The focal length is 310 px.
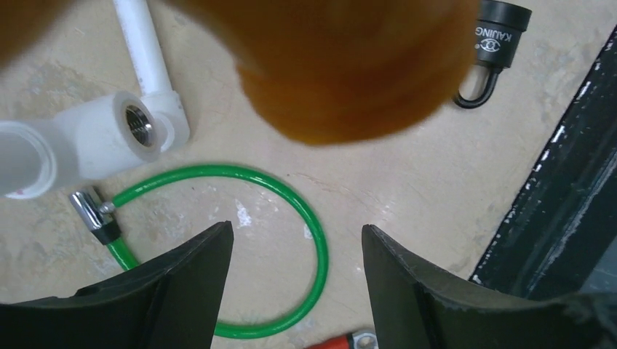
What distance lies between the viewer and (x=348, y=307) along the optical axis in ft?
1.116

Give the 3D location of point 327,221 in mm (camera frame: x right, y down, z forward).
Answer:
(14, 45, 320)

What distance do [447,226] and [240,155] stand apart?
0.732 feet

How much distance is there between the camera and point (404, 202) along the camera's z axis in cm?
31.8

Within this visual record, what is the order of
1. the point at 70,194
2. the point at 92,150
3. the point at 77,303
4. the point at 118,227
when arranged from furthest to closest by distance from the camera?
the point at 118,227 > the point at 70,194 > the point at 92,150 > the point at 77,303

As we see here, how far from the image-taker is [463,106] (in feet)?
0.952

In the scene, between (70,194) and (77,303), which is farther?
(70,194)

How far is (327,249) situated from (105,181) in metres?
0.233

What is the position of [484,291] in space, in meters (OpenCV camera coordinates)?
(0.041, 0.028, 0.075)

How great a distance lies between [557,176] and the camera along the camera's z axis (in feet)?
1.021

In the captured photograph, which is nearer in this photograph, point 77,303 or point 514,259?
point 77,303

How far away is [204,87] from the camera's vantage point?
292 millimetres

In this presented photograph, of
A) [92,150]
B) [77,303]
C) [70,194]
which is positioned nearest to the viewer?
[77,303]

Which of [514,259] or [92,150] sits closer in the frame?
[92,150]

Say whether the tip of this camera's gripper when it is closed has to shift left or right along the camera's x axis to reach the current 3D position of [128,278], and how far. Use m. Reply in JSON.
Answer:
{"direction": "left", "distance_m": 0.040}

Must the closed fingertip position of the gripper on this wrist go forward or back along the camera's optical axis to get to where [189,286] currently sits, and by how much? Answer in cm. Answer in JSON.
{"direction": "back", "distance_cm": 5.5}

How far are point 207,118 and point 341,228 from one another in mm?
172

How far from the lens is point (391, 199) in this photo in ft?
1.040

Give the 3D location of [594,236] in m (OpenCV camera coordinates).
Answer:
(0.291, 0.062, 0.320)

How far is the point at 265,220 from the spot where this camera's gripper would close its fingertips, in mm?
177

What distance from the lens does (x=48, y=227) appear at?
31.7 centimetres

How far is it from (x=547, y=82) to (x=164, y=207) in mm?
395

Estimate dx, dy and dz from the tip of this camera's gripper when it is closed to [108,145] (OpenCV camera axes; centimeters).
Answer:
(-9.1, -4.0, 0.2)

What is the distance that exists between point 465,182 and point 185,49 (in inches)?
11.77

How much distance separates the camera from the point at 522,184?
1.037 ft

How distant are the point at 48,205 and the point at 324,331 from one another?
1.037 feet

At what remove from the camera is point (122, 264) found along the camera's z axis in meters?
0.308
